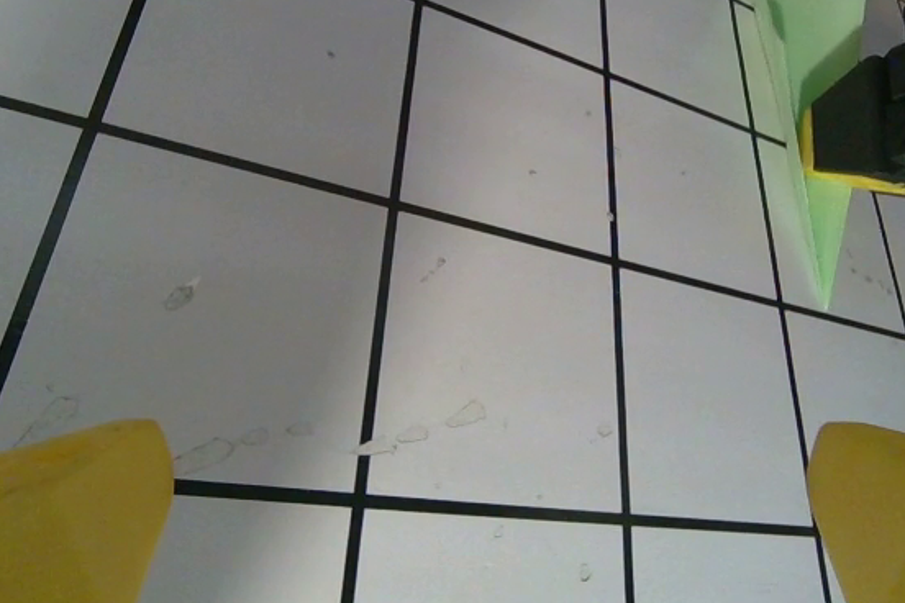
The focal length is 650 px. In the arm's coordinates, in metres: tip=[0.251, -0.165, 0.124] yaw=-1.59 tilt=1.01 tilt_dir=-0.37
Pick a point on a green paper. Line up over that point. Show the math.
Green paper: pixel (812, 9)
Where the gripper would land: (292, 492)
Offset right in the picture ≈ 0.255 m
Offset up in the picture ≈ 0.266 m
Picture right, in the arm's axes = (cos(yaw), sin(yaw)) = (cos(-1.59), sin(-1.59)) = (-0.019, -1.000)
Picture up, in the arm's axes = (-sin(yaw), cos(yaw)) = (1.000, -0.019)
Move = offset right · picture right + offset up · picture up = 0.255 · (-0.019, -1.000) + 0.266 · (1.000, -0.019) = (0.261, -0.260) m
Goal = tip + move = (0.251, -0.165) + (0.261, -0.260) = (0.512, -0.425) m
Distance to move = √(0.261² + (-0.260)²) = 0.368 m
Lined up before moving (within 0.02 m)? 0.368 ≥ 0.02, so no
